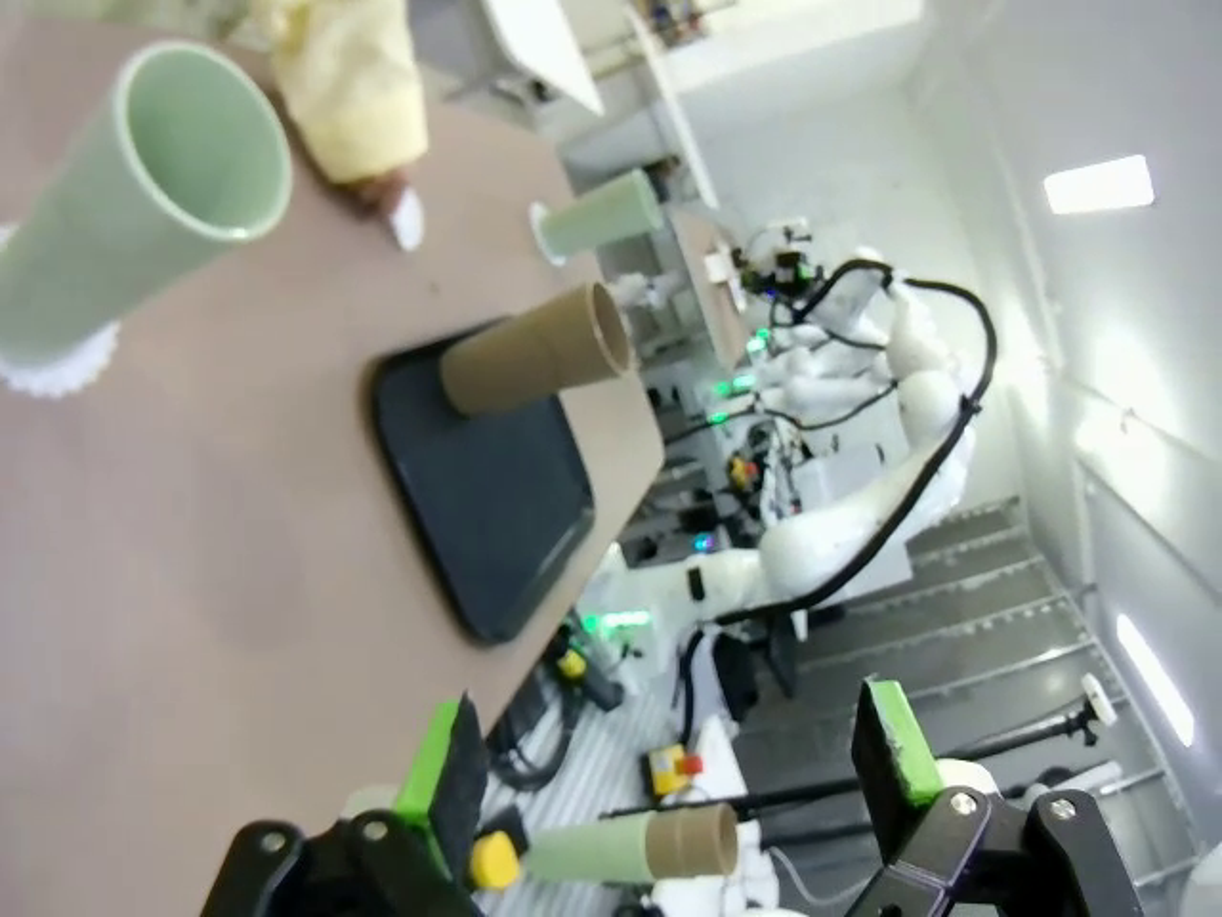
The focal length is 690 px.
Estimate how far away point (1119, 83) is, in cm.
218.2
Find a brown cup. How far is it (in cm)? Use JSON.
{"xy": [569, 342], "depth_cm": 55.4}
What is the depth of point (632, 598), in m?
1.10
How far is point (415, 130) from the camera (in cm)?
51.9
